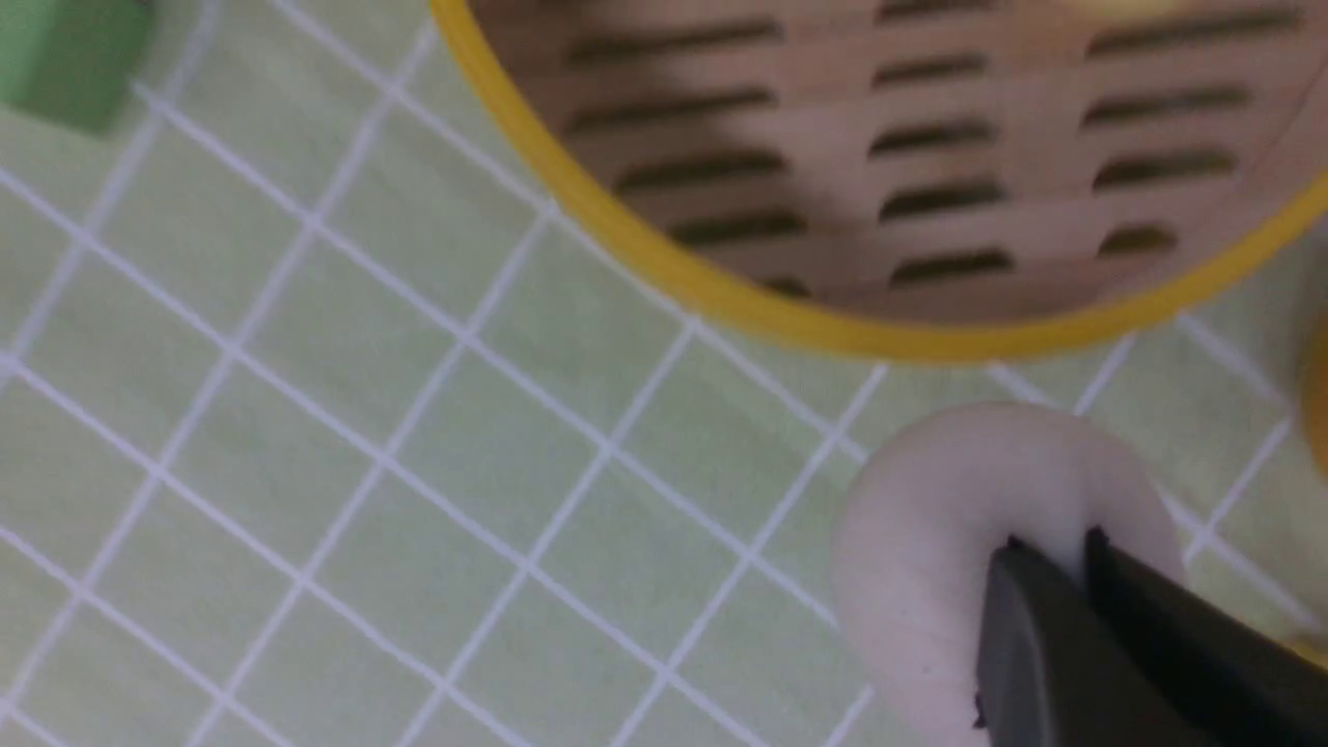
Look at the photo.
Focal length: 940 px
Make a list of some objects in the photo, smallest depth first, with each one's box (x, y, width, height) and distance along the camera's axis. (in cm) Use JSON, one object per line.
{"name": "yellow object", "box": [432, 0, 896, 362], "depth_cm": 19.5}
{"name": "yellow-rimmed basket", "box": [433, 0, 895, 362], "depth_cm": 22.4}

